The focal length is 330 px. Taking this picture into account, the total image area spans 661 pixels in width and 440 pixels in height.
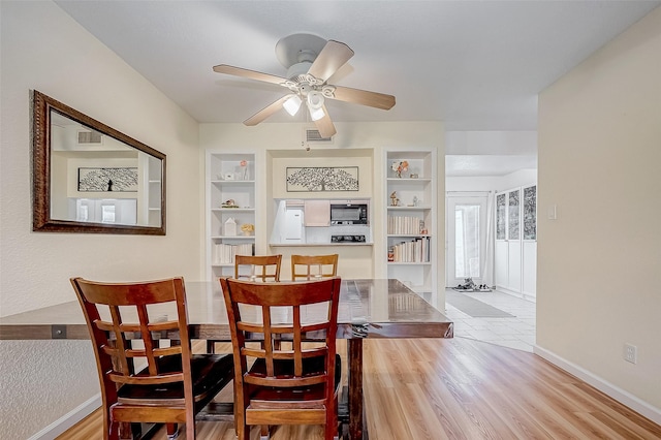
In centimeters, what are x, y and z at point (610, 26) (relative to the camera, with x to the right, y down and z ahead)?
(179, -124, 209)

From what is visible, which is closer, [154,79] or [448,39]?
[448,39]

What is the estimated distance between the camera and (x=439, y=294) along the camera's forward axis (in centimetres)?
386

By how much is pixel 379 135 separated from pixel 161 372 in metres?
3.20

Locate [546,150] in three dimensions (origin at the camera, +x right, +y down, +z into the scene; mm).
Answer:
(1984, -639, 2996)

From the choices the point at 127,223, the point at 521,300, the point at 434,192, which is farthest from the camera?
the point at 521,300

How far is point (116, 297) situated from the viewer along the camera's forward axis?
3.82ft

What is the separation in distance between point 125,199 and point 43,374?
116 cm

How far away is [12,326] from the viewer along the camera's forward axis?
1.36 m

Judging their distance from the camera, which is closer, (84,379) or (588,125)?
(84,379)

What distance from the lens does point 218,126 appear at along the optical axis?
3900 mm

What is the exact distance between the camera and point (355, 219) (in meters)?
4.06

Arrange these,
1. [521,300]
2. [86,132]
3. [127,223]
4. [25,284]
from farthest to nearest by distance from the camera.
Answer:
[521,300], [127,223], [86,132], [25,284]

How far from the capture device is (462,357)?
3.00 meters

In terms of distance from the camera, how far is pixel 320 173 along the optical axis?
4.17m

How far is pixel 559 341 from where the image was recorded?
9.18 ft

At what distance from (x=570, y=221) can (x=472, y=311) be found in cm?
266

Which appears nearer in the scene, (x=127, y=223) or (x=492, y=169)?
(x=127, y=223)

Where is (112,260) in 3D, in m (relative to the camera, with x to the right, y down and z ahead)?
(-1.52, 0.28, 2.27)

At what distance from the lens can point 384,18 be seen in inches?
77.0

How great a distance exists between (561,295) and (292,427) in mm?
2411

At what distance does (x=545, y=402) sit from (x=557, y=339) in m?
0.83

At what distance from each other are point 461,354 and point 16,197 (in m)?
3.42
